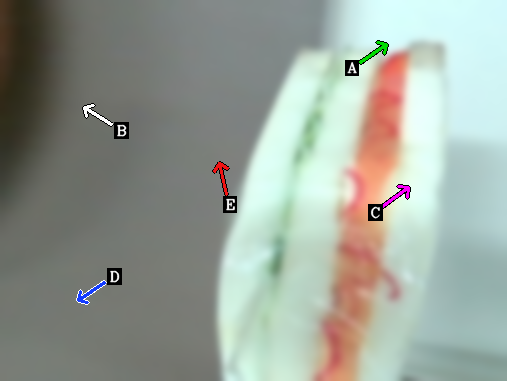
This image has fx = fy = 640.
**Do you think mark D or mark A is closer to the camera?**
mark A

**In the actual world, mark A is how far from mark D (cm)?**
24.3

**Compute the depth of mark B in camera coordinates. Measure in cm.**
39.5

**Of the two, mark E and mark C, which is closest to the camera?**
mark C

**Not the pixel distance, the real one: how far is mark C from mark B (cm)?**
29.1

